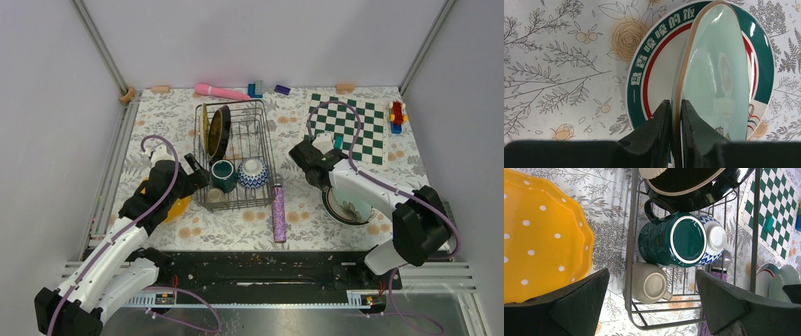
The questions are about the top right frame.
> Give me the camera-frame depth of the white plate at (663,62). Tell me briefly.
About 8.5 inches from the camera.
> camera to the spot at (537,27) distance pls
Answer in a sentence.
It's 7.7 inches away.
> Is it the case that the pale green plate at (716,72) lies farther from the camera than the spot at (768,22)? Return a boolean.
false
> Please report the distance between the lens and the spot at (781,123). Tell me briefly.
12.9 inches from the camera.
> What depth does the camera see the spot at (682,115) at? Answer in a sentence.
That's 4.6 inches.
